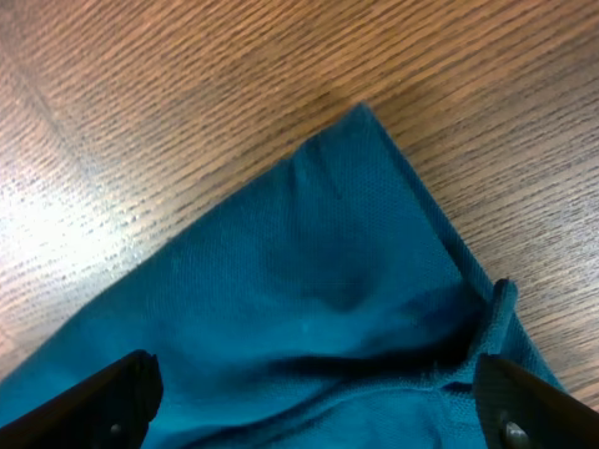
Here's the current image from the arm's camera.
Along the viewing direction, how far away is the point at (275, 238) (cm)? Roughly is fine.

14 centimetres

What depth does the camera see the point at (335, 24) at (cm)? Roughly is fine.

13 centimetres

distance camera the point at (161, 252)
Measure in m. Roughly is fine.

0.15 metres

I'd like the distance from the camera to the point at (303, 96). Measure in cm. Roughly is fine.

13 centimetres

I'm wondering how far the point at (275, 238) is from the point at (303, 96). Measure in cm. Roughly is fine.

5 centimetres

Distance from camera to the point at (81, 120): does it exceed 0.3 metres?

no

